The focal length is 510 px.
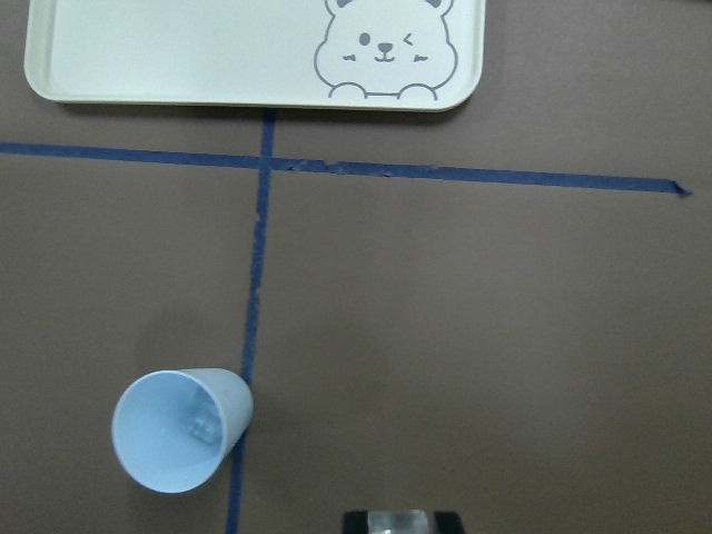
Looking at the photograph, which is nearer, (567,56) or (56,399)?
(567,56)

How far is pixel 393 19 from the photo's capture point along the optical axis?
0.407 m

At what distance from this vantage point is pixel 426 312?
1.287 ft

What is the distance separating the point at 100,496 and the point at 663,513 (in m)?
0.429

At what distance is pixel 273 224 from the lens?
1.349ft

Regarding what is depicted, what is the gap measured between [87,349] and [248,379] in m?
0.140

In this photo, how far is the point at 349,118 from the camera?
0.409m

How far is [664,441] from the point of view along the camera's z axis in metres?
0.365

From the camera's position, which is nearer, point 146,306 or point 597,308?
point 597,308

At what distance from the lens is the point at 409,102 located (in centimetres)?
40.1

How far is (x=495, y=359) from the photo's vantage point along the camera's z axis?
38.4cm

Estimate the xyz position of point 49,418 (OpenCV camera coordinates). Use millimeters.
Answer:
(-256, 128, 426)

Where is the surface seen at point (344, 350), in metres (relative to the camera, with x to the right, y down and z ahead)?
(-0.010, 0.066, 0.398)

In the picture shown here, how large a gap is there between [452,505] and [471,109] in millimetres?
299

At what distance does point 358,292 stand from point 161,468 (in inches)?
7.26

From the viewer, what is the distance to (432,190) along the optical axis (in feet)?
1.302

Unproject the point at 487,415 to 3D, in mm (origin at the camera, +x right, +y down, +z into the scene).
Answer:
(97, 112, 382)

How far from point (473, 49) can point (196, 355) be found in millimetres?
325

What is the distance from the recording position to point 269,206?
1.353 ft

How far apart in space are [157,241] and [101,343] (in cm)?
9.5

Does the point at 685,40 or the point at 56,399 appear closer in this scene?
the point at 685,40
